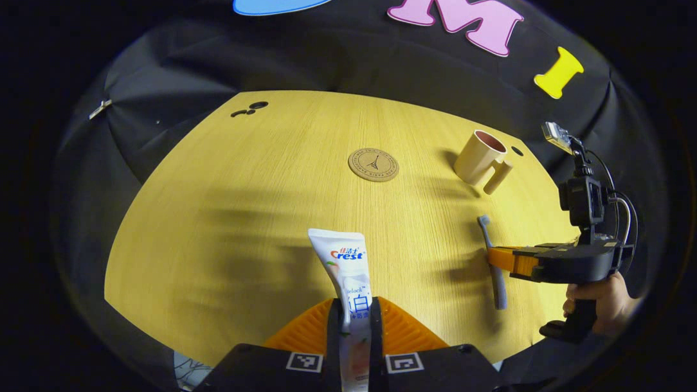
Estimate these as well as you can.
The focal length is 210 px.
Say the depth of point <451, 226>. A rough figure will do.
That's 11in.
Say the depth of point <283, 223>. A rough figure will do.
That's 10in.
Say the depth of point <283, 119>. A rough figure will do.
That's 17in.
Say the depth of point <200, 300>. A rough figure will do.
That's 7in.
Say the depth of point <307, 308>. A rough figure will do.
That's 7in.
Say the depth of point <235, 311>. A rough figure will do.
That's 7in.
